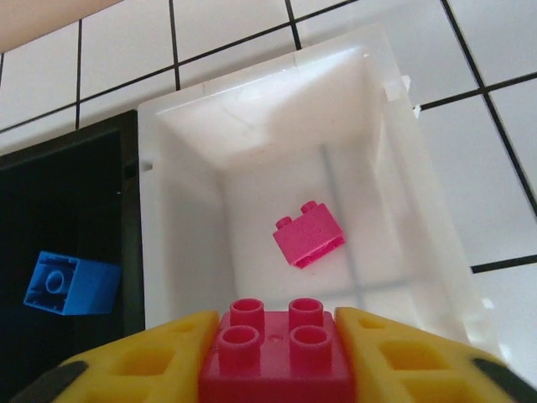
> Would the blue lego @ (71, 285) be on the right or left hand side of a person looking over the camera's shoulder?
Left
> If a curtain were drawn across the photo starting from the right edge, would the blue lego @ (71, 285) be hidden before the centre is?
No
